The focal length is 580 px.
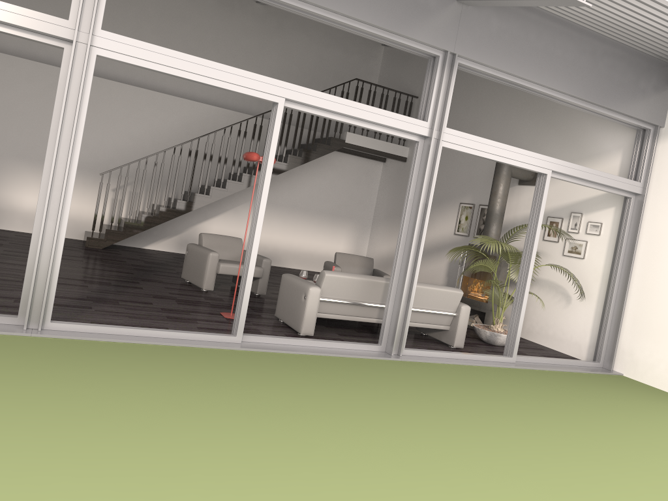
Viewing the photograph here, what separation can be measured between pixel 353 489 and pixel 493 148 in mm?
4204

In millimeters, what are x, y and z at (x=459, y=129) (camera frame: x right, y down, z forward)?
(2347, -1844, 10806)

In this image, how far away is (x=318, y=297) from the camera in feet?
19.4

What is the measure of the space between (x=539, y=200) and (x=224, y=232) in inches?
277

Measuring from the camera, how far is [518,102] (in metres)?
9.47

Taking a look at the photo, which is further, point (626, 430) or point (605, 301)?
point (605, 301)

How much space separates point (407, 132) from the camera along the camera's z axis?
5.71 metres

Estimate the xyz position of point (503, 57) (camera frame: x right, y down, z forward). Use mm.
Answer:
(1741, -1759, 5946)

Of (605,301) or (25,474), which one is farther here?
(605,301)

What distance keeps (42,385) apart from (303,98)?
10.1ft

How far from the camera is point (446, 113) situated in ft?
18.8

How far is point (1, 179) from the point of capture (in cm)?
1008

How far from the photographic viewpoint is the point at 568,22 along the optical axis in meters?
6.27

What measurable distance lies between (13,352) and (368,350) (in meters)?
3.15

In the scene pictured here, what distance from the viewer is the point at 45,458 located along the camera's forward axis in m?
2.55

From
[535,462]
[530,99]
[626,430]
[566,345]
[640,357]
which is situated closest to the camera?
[535,462]

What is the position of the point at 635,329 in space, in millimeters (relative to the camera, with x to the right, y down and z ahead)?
(3652, 1230, 6997)

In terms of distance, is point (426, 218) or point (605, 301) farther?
point (605, 301)

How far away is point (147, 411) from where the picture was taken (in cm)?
327

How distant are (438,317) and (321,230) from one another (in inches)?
247

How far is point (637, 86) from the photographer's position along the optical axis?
681 cm

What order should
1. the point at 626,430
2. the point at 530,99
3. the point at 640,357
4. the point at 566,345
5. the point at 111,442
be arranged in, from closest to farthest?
1. the point at 111,442
2. the point at 626,430
3. the point at 640,357
4. the point at 566,345
5. the point at 530,99

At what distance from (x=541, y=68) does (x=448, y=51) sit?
1207 millimetres
